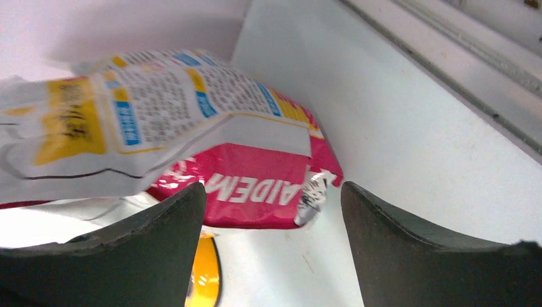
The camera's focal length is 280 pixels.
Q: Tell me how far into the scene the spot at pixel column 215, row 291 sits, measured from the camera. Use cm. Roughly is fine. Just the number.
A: 54
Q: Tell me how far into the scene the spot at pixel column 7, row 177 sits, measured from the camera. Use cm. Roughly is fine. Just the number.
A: 14
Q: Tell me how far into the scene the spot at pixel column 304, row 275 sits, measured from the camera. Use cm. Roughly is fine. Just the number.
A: 35
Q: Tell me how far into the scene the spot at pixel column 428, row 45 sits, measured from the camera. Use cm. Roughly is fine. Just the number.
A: 22
